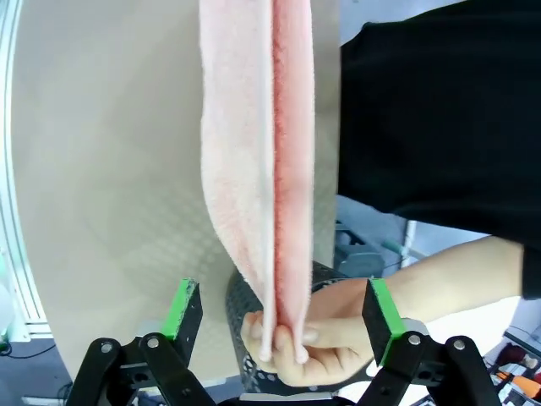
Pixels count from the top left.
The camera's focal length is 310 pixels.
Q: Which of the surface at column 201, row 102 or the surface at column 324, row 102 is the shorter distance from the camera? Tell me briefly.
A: The surface at column 201, row 102, I think.
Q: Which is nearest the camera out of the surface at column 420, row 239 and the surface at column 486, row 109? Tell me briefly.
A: It's the surface at column 486, row 109.
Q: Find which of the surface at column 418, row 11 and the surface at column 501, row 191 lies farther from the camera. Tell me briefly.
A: Farther: the surface at column 418, row 11
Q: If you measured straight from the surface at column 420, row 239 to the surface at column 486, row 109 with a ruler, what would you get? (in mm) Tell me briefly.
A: ~1942 millimetres
